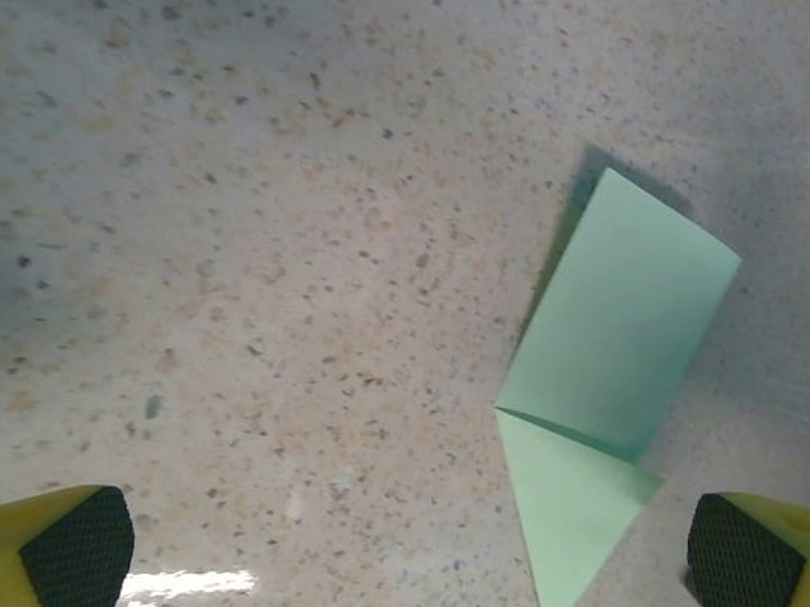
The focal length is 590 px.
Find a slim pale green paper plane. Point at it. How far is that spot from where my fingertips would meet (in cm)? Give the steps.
Where the fingertips would meet: at (409, 517), depth ≈ 9.3 cm
Slim pale green paper plane: at (647, 255), depth ≈ 25.9 cm
Ahead = object depth - fingertip depth = 25.9 - 9.3 = 16.6 cm
Right of the fingertips ≈ 10.8 cm
Down from the fingertips ≈ -5.4 cm
Straight-line distance = √(ahead² + right² + down²) = √(16.6² + 10.8² + (-5.4)²) = 20.5 cm
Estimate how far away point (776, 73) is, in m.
0.315
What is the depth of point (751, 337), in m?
0.369
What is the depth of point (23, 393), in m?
0.117
